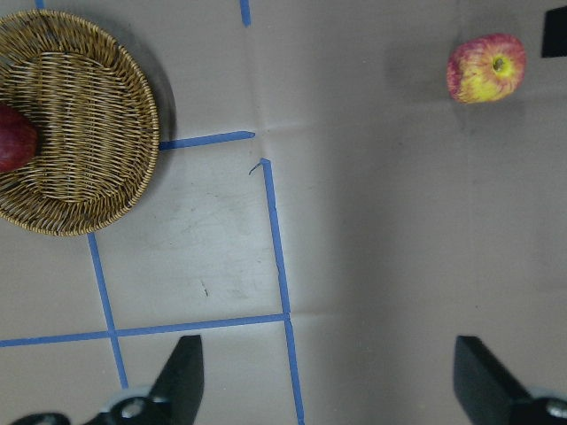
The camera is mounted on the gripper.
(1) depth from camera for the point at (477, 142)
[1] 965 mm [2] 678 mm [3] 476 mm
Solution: 3
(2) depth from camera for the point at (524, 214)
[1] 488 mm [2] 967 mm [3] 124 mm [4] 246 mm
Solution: 1
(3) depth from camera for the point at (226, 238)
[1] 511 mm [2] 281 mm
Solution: 1
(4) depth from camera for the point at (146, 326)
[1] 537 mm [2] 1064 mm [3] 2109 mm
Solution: 1
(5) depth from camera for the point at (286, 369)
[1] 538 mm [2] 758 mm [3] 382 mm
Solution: 1
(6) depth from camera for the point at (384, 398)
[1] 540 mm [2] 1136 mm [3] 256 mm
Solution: 1
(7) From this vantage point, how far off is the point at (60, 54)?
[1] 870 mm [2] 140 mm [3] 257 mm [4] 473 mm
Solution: 4
